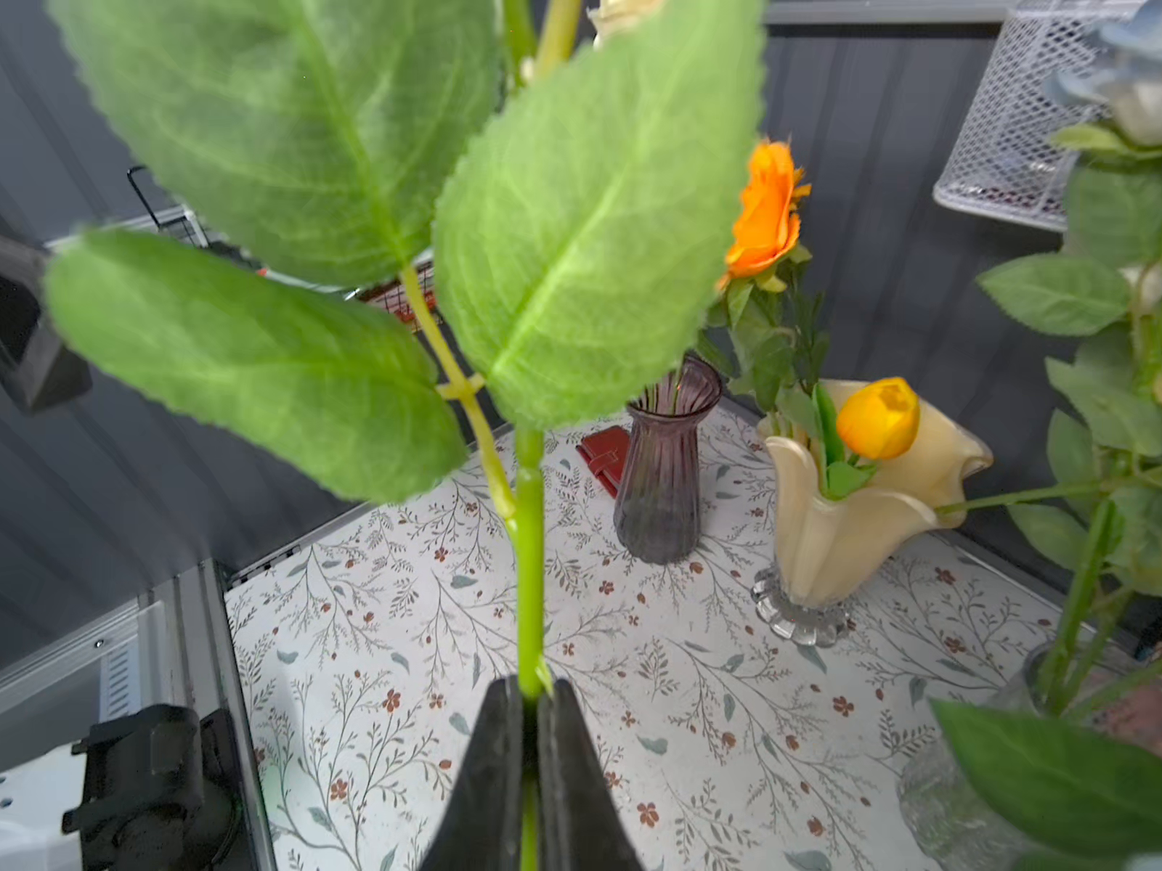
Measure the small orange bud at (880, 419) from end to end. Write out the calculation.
Real size ≈ 3.6 cm
Opposite edges: (861, 388), (901, 455)
Size in the image = sqrt((901 - 861)^2 + (455 - 388)^2) = 78 px
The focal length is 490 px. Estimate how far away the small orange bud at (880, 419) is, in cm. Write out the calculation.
Depth = focal length * real size / size in the image = 490 * 3.6 / 78 = 22.6 cm
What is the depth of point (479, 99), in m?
0.063
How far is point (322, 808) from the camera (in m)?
0.432
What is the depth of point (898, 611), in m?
0.503
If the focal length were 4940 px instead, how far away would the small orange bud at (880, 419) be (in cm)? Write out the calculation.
Depth = focal length * real size / size in the image = 4940 * 3.6 / 78 = 228.0 cm
